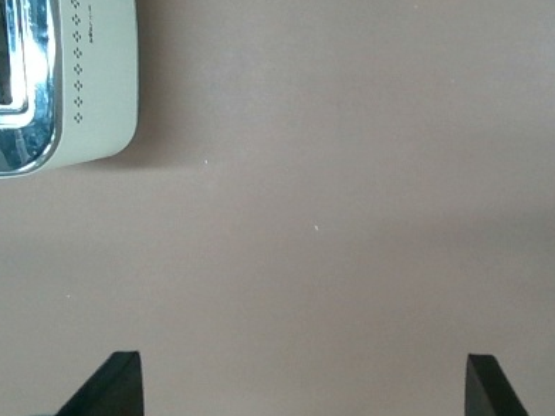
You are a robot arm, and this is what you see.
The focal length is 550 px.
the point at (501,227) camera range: 578 millimeters
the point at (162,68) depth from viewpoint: 603 millimeters
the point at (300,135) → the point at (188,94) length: 129 millimeters
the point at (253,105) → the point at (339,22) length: 128 millimeters
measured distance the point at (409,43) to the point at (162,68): 266 millimeters
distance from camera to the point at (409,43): 558 millimeters
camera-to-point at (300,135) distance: 593 millimeters
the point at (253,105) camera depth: 595 millimeters
